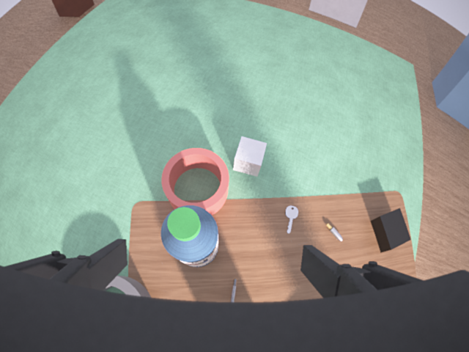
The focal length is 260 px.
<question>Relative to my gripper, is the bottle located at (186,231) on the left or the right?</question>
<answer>left</answer>
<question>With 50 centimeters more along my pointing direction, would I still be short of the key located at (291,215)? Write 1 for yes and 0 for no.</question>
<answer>0</answer>
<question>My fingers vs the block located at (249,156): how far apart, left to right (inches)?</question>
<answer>right: 2.0 inches</answer>
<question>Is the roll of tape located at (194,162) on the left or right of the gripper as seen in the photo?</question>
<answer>left</answer>
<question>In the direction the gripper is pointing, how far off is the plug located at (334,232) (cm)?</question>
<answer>22.3 centimeters</answer>
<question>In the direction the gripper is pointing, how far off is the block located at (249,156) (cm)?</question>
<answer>24.4 centimeters</answer>
